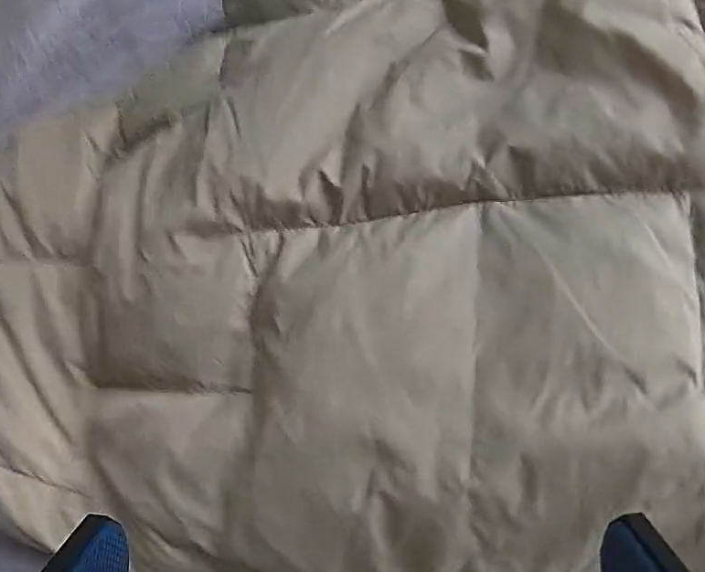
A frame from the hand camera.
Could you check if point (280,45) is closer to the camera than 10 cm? nope
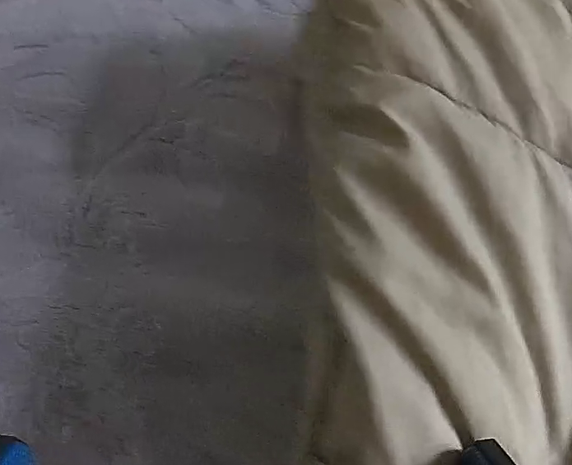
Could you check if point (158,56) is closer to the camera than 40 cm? yep
